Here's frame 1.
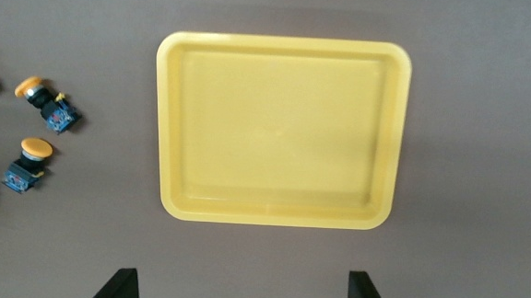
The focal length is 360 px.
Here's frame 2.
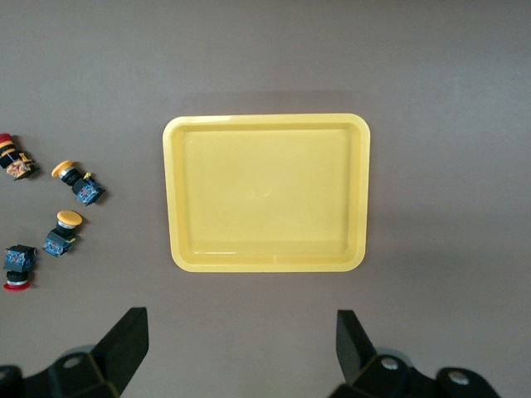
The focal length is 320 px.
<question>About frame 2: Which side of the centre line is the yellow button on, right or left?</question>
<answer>left</answer>
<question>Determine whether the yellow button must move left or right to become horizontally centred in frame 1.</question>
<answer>right</answer>
